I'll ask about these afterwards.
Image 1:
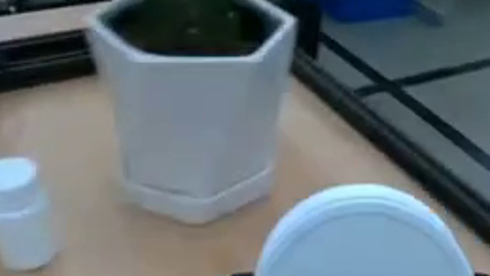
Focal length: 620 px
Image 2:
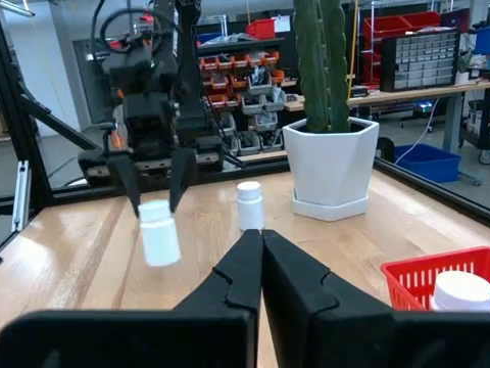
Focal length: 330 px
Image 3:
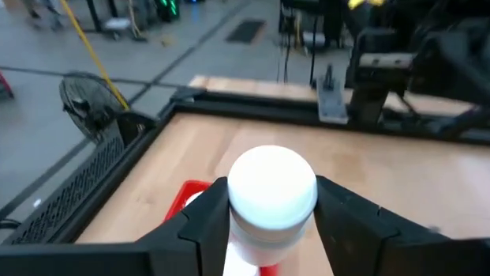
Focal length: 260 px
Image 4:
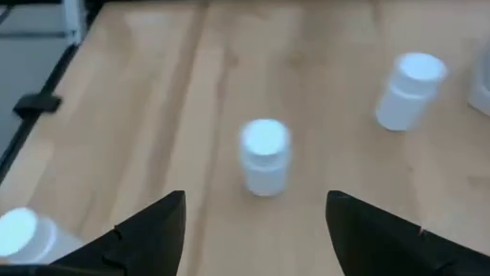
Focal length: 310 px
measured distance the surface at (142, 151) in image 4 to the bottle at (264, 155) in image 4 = 15.4 cm
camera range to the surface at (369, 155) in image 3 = 41.3 cm
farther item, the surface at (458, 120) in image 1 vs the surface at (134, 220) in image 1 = the surface at (458, 120) in image 1
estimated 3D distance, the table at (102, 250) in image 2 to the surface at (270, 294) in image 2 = 47.3 cm
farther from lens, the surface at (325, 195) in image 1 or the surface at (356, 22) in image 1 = the surface at (356, 22) in image 1
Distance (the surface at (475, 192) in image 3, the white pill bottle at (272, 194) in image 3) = 40.8 cm
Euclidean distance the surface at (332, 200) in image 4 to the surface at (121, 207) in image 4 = 24.4 cm
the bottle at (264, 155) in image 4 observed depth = 23.8 cm
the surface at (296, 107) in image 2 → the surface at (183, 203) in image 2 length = 183.4 cm
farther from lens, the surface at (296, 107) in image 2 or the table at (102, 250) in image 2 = the surface at (296, 107) in image 2
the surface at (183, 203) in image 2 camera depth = 64.7 cm
